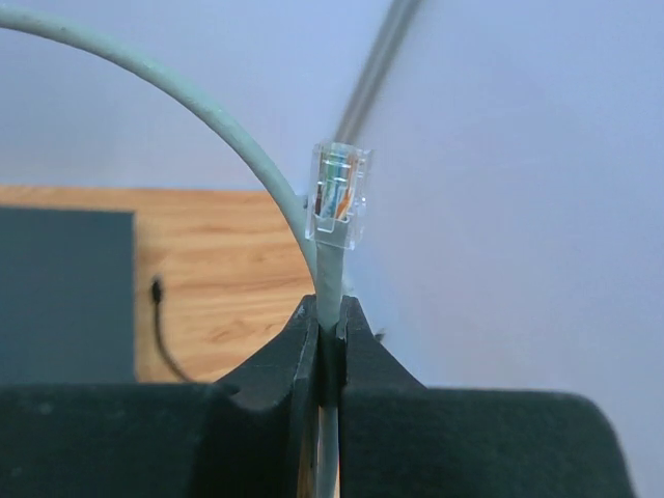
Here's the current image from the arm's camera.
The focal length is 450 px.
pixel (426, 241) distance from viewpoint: 592 mm
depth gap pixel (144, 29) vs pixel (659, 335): 192 mm
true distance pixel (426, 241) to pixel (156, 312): 369 mm
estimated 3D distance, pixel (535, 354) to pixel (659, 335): 124 mm
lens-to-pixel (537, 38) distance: 424 mm
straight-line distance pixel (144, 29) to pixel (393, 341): 528 mm
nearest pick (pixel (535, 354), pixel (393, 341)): pixel (535, 354)
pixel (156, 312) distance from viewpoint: 594 mm
